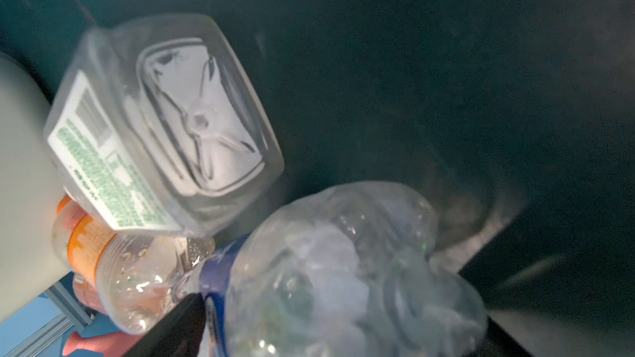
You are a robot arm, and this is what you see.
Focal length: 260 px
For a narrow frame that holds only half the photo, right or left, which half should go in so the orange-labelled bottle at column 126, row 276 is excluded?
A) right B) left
A)
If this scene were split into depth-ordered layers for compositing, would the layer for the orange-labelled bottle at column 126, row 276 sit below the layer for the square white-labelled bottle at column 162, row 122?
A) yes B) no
A)
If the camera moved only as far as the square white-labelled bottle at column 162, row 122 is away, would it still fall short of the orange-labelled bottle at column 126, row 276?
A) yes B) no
A)
